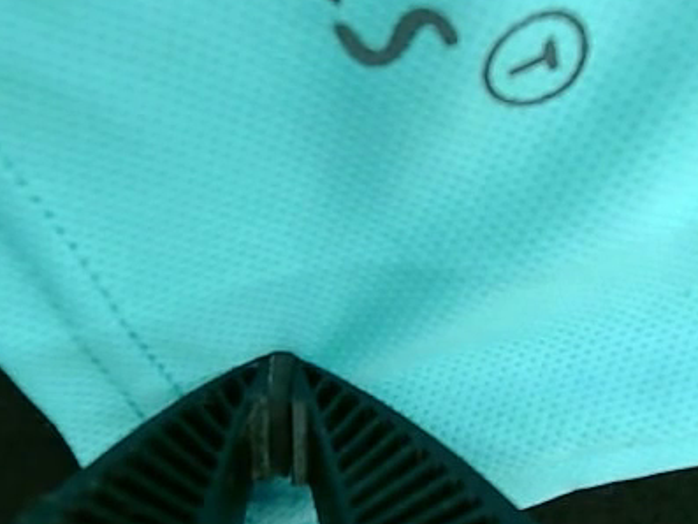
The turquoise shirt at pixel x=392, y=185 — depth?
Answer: 114 mm.
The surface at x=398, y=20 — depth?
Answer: 104 mm.
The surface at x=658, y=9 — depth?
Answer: 105 mm.
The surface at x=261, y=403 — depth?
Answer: 115 mm.
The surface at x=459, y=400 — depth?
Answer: 128 mm.
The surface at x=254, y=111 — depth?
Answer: 108 mm.
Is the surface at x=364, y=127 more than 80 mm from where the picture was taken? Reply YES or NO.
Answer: YES.
